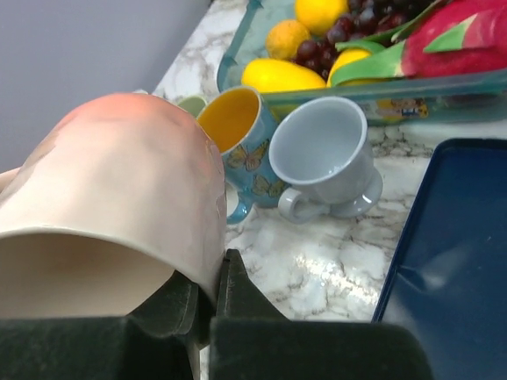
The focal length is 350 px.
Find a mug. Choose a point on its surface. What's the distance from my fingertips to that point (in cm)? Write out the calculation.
Where the fingertips would meet: at (214, 258), depth ~ 14.9 cm
Mug: at (320, 151), depth ~ 34.0 cm
Forward = object depth - fingertip depth = 34.0 - 14.9 = 19.1 cm
Right of the fingertips ~ 9.7 cm
Down from the fingertips ~ -8.0 cm
Total distance = sqrt(forward**2 + right**2 + down**2) = sqrt(19.1**2 + 9.7**2 + (-8.0)**2) = 22.9 cm
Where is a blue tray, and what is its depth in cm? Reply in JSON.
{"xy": [446, 287], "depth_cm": 27.1}
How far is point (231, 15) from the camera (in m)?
0.652
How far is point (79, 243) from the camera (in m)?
0.156
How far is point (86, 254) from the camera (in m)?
0.157
